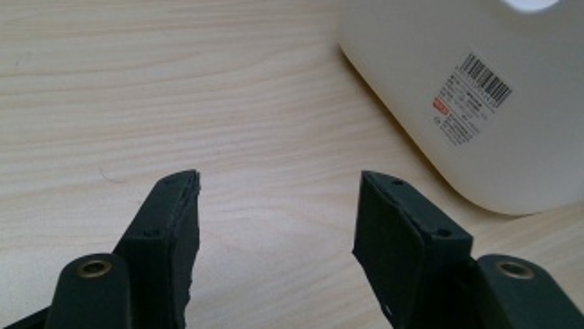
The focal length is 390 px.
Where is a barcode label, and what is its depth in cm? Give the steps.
Pixel: (491, 83)
Endpoints: (465, 59), (504, 98)
Size in the image = √((504 - 465)² + (98 - 59)²) = 55 px
True size ≈ 2.3 cm
Distance = focal length × true size / size in the image = 390 × 2.3 / 55 = 16.3 cm
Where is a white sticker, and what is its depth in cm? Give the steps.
Pixel: (469, 97)
Endpoints: (440, 128), (494, 73)
Size in the image = √((494 - 440)² + (128 - 73)²) = 77 px
True size ≈ 3.4 cm
Distance = focal length × true size / size in the image = 390 × 3.4 / 77 = 17.2 cm
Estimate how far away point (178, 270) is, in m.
0.08
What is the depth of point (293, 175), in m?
0.19
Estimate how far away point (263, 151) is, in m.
0.20
